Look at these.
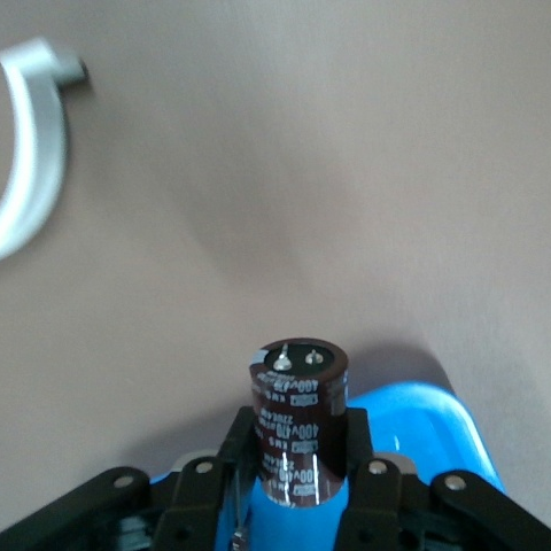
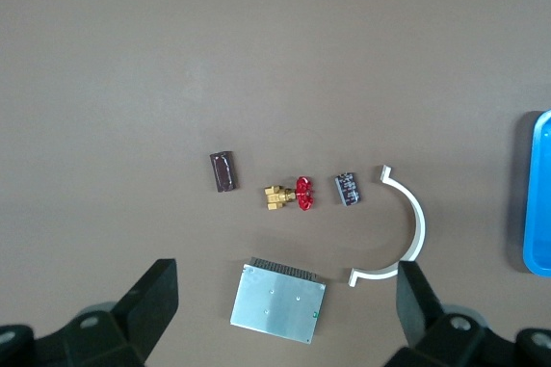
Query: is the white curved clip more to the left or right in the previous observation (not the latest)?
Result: Left
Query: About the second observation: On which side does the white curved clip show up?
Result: Right
